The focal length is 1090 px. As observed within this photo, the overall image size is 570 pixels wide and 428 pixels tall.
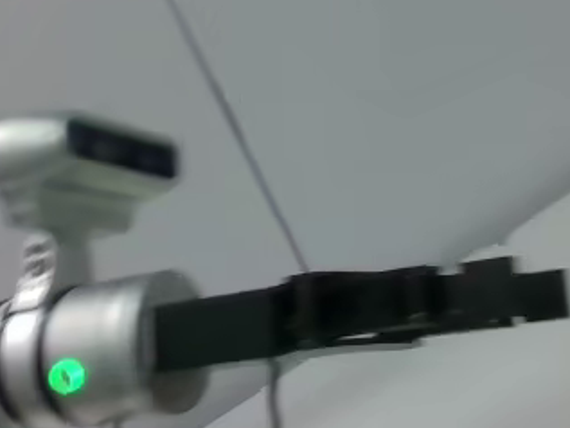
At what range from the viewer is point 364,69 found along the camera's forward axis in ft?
3.048

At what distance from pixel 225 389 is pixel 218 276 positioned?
3.76 inches

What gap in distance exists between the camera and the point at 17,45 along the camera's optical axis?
83.7 centimetres

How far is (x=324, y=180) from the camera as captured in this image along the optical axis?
0.932m

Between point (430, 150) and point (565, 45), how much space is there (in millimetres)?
164

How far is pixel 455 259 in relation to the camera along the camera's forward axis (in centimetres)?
98.0

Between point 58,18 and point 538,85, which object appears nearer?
point 58,18

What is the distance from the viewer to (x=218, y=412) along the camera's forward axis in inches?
36.11

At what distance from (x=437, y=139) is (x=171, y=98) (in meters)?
0.243

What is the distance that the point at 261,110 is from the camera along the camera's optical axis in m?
0.906

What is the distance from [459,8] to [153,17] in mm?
273

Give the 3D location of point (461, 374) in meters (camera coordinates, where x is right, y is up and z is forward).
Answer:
(0.119, -0.108, 0.746)

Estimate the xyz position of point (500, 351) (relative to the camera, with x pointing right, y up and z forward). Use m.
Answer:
(0.147, -0.093, 0.750)

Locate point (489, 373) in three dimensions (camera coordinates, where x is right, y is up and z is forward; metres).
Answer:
(0.135, -0.105, 0.728)

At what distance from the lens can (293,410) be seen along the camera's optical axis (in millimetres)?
837

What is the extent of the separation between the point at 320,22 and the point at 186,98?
133 mm

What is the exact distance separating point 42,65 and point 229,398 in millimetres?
313

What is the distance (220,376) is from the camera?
0.929 m

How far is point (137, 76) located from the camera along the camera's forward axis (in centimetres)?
86.9
